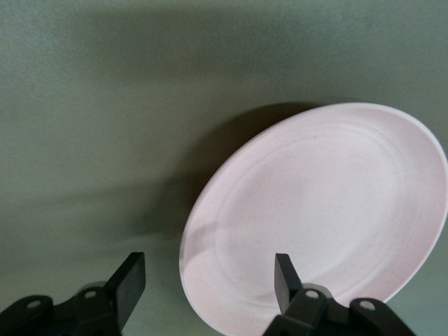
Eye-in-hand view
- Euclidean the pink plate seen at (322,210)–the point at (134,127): 5.9 inches
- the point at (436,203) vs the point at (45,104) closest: the point at (45,104)
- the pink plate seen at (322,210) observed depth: 8.3 inches
